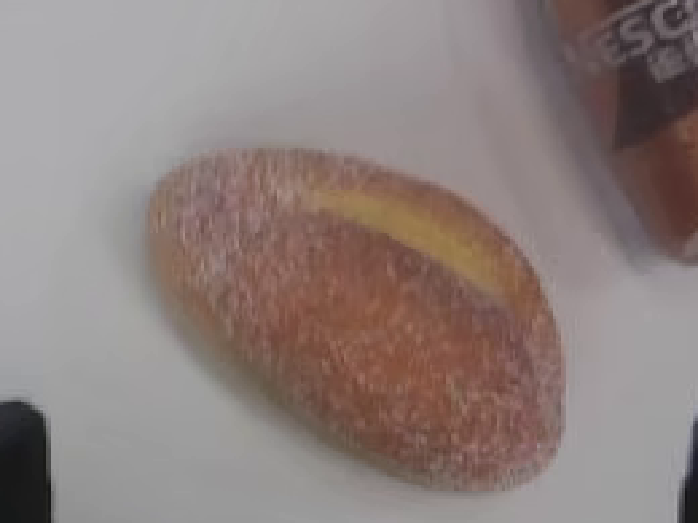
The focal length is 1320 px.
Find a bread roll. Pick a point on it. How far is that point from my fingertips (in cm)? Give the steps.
Where the fingertips would meet: at (369, 494), depth ≈ 12.0 cm
Bread roll: at (361, 312), depth ≈ 28.1 cm
Ahead = object depth − fingertip depth = 28.1 − 12.0 = 16.1 cm
Right of the fingertips ≈ 0.1 cm
Down from the fingertips ≈ 0.4 cm
Straight-line distance = √(ahead² + right² + down²) = √(16.1² + 0.1² + 0.4²) = 16.1 cm
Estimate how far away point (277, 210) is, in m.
0.29
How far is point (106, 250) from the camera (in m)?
0.33
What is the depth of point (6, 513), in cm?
10.4
